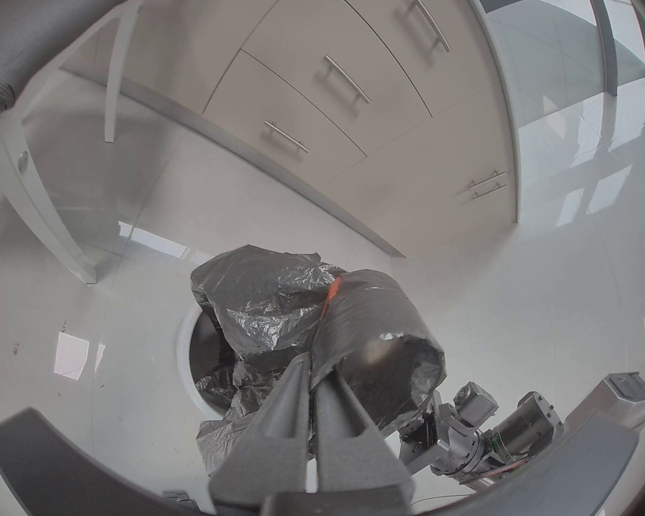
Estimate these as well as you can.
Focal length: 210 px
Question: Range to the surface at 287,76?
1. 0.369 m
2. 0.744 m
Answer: 1

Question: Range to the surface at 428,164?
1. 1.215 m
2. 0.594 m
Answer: 2

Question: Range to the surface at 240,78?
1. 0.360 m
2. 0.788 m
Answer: 1

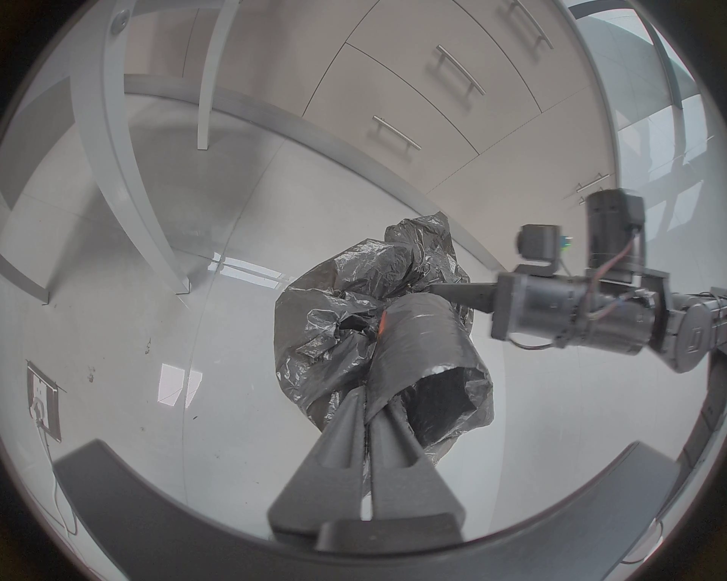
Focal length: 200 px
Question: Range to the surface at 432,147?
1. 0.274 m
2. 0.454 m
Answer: 2

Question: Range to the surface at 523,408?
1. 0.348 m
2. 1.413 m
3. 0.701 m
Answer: 3

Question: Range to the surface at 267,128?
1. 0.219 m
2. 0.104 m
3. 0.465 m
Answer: 3

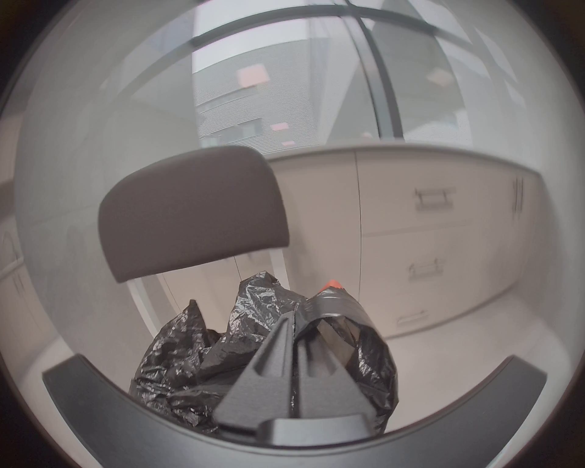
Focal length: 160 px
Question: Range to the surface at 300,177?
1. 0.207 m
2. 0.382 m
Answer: 2

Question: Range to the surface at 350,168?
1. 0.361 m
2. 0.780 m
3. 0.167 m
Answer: 1

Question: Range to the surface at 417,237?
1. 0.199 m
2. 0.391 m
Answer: 2

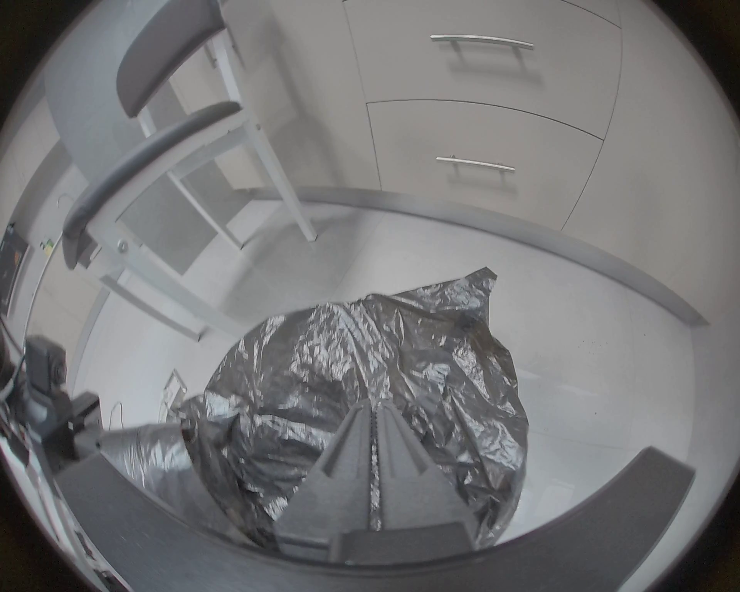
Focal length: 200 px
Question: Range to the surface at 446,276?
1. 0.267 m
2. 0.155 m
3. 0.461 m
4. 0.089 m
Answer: 3

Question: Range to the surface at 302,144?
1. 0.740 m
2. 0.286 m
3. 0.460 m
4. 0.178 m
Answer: 3

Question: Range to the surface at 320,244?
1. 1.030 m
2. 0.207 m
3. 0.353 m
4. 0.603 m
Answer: 4

